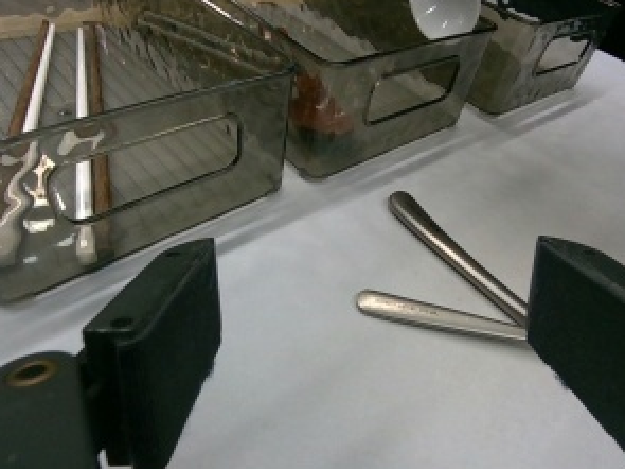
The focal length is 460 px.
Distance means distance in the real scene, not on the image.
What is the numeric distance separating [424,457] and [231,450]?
0.237 ft

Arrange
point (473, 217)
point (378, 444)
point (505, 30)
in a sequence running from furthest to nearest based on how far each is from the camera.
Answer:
point (505, 30)
point (473, 217)
point (378, 444)

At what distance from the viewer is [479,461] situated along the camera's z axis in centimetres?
17.4

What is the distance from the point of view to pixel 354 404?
18.5 cm

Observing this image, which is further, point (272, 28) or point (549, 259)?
point (272, 28)

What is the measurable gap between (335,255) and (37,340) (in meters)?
0.14

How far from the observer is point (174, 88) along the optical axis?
1.090 ft

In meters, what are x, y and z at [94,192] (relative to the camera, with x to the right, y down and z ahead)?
(-0.109, -0.021, 0.237)

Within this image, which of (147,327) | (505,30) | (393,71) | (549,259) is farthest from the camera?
(505,30)

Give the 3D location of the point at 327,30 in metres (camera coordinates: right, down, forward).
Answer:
(0.015, -0.194, 0.436)

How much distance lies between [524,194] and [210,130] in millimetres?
208

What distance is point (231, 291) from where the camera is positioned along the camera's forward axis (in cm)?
21.8

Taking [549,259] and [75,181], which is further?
[75,181]

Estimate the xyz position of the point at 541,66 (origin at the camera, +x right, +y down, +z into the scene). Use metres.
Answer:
(0.185, -0.135, 0.359)

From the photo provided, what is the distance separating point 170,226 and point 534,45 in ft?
0.94

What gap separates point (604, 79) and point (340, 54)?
0.29 metres

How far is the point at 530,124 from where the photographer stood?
373mm

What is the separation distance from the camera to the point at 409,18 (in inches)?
14.34

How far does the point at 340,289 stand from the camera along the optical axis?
0.740 feet

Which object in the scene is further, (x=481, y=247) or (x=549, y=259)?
(x=481, y=247)

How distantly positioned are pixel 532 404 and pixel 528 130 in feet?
0.81

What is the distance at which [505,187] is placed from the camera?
30.4cm

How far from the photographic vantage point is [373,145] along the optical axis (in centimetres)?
29.4
